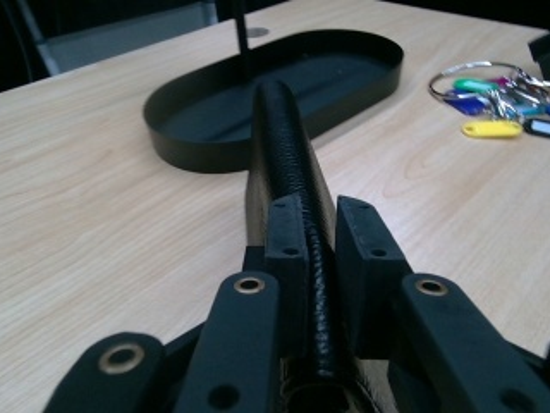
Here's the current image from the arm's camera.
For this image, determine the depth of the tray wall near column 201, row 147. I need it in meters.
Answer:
0.296 m.
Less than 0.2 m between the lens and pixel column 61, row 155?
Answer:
No
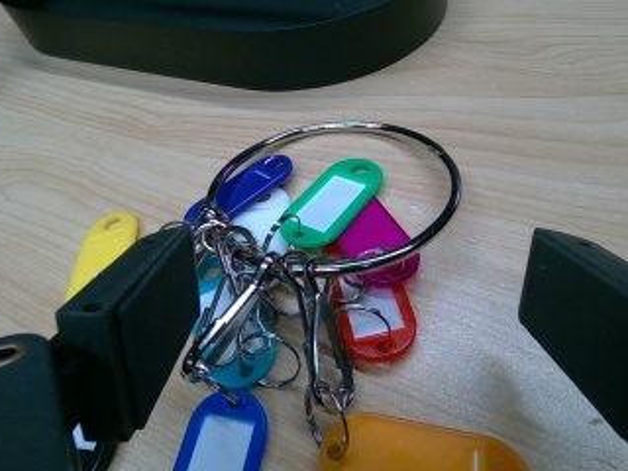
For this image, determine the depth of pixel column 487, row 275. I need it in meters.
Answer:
0.128 m.
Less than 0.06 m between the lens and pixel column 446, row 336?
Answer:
No
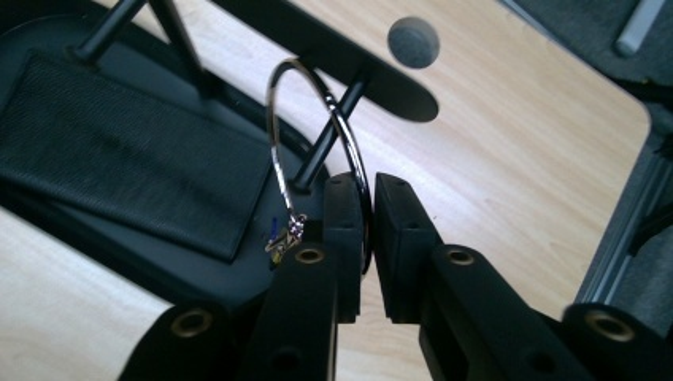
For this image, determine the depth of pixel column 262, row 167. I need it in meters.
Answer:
0.265 m.
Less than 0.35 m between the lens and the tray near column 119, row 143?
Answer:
Yes
